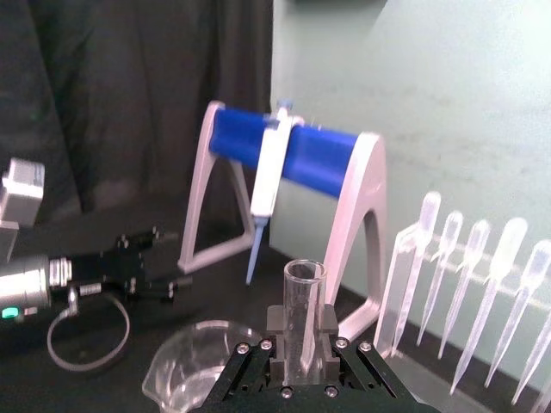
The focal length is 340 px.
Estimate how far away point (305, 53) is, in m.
0.833
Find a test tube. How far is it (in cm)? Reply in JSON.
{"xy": [305, 274], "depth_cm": 14.6}
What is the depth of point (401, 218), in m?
0.789
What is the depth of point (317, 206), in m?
0.970
